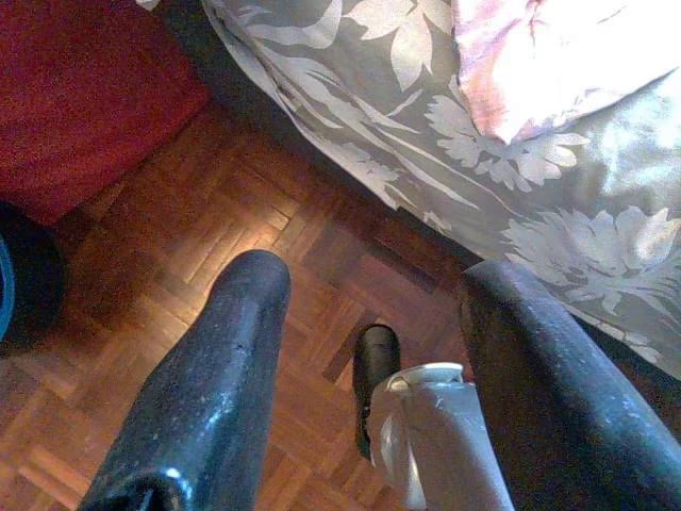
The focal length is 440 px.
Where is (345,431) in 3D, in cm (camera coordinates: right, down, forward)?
(0.7, 27.8, 68.7)

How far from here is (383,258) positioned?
27.88 inches

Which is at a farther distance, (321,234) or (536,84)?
(321,234)

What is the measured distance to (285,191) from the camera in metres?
0.717

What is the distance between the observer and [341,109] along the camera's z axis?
38.0 cm

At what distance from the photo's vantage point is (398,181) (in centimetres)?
45.0

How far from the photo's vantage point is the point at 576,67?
25.5 cm

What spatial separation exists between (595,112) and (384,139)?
0.168 m

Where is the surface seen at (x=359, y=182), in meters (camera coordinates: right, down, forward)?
(0.024, -0.097, 0.561)

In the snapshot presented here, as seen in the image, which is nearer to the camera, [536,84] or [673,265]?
[536,84]

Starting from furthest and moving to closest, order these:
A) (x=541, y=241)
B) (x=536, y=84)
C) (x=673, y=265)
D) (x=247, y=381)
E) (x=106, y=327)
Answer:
(x=106, y=327), (x=541, y=241), (x=673, y=265), (x=536, y=84), (x=247, y=381)

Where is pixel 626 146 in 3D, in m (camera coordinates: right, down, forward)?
(0.187, -0.073, 0.278)

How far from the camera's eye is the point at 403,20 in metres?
0.282

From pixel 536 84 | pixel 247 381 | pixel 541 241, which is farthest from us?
pixel 541 241

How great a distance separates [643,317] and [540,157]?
21.4 cm

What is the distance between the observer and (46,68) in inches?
17.90

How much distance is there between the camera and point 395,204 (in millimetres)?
517

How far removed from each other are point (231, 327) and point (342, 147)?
0.412m

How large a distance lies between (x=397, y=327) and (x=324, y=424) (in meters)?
0.194

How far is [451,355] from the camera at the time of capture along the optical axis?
69.4cm

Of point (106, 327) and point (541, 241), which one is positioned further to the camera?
point (106, 327)

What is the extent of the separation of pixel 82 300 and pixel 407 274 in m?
0.532

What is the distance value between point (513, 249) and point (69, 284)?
67.7 cm
